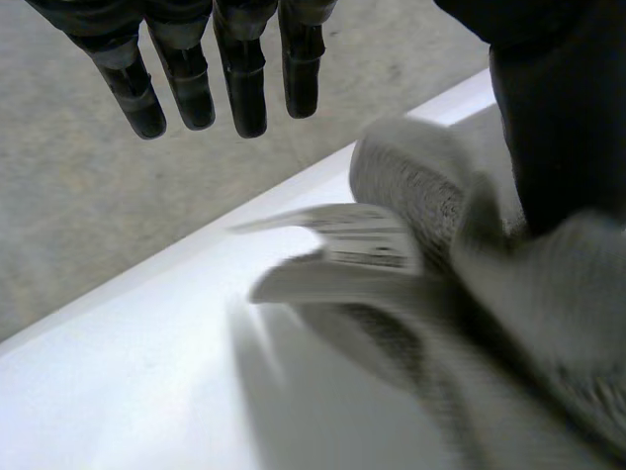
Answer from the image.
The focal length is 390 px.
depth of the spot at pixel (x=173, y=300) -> 34.0 centimetres
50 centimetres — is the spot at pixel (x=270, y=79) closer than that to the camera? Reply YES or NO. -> NO
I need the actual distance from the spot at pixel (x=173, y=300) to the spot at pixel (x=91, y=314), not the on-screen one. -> 13.7 centimetres
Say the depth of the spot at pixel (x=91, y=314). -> 41.1 centimetres
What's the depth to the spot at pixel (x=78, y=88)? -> 53.4 centimetres
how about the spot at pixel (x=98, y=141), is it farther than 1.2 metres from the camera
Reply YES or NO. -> NO
